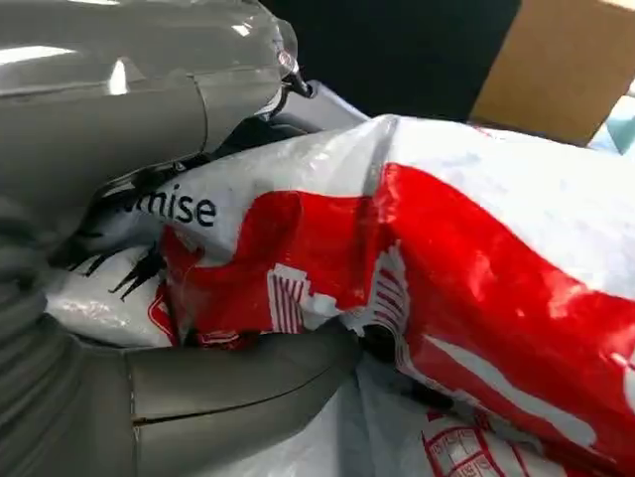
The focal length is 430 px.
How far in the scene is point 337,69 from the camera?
245 mm

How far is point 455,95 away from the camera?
241 millimetres

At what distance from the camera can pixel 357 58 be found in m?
0.24

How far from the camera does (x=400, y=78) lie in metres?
0.24

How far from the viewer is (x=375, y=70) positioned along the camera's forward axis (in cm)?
24.1

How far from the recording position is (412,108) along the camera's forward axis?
25.2 cm

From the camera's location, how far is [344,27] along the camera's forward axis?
0.23 metres

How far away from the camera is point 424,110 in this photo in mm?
251

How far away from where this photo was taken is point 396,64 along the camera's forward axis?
0.24 metres
